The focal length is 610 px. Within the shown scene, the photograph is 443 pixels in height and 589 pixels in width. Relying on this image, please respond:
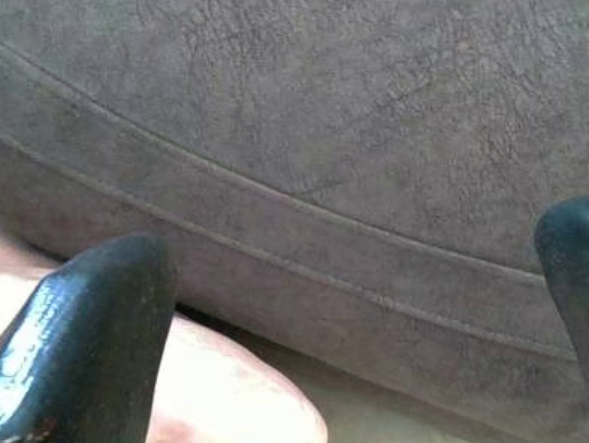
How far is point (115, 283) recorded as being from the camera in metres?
0.074

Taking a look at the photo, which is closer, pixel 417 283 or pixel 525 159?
pixel 525 159

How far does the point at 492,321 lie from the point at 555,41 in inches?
4.39

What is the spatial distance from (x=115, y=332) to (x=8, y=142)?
0.246 m

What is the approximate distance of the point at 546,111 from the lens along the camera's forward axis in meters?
0.219

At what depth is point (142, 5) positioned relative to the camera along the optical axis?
24.9 centimetres

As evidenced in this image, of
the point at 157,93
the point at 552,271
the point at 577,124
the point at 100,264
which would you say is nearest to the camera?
the point at 100,264

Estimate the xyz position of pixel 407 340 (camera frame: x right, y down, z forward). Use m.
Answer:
(0.053, 0.056, 0.284)

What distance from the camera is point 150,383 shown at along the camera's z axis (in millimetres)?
88

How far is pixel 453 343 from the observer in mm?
273

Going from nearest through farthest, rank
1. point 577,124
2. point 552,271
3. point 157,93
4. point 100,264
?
point 100,264, point 552,271, point 577,124, point 157,93

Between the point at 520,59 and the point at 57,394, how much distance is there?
0.681 feet

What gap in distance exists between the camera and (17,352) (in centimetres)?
6.2

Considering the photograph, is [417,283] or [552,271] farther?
[417,283]

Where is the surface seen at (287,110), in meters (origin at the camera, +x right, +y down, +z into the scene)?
(-0.003, -0.043, 0.238)

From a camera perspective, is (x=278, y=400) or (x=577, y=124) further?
(x=278, y=400)

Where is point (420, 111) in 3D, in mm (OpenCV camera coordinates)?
(46, -41, 227)

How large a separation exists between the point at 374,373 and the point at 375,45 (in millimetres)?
173

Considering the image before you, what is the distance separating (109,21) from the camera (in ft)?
0.824

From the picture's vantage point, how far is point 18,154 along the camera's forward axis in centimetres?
28.4

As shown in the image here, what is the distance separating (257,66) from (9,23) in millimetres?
114

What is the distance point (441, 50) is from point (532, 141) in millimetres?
47

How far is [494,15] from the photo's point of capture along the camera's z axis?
0.226 meters
